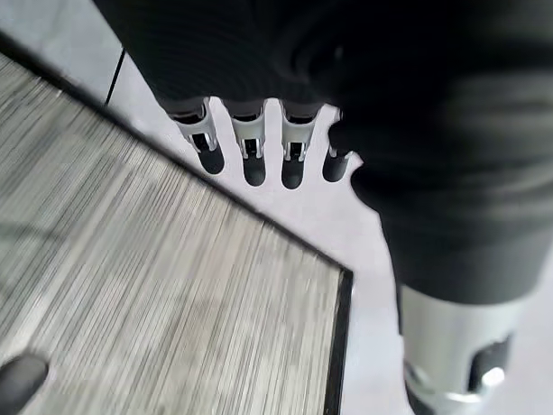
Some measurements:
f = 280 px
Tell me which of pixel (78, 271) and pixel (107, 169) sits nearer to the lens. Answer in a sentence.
Pretty sure it's pixel (78, 271).
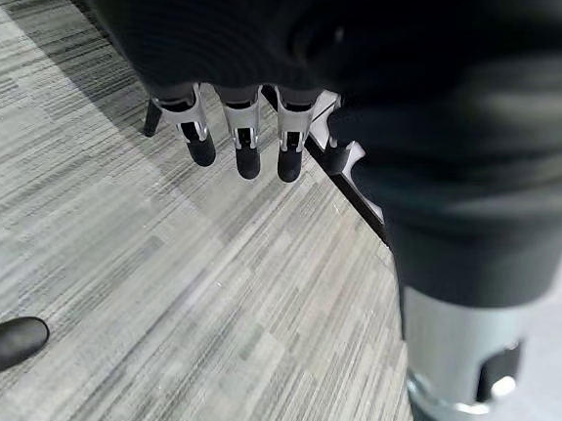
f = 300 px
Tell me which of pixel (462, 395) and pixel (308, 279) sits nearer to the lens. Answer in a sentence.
Pretty sure it's pixel (462, 395).
